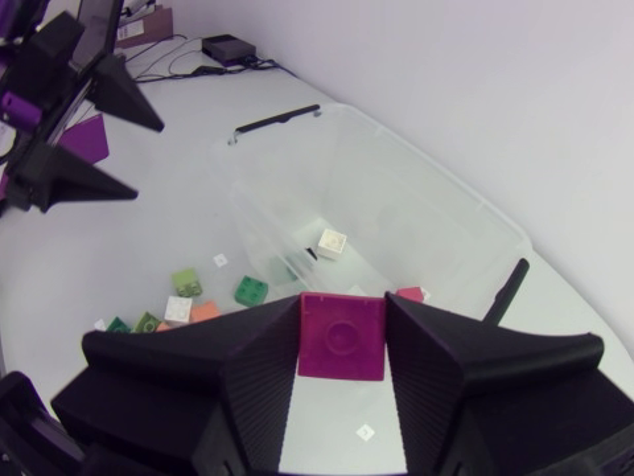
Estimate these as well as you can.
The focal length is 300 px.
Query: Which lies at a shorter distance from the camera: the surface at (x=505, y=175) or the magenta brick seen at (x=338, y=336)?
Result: magenta brick seen at (x=338, y=336)
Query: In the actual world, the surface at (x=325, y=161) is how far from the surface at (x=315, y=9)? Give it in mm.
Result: 561
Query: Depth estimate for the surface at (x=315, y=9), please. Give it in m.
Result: 0.631
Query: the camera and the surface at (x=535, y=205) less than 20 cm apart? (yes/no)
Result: no
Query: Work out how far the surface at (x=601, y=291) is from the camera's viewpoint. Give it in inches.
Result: 14.9
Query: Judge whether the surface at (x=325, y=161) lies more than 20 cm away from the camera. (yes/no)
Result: yes
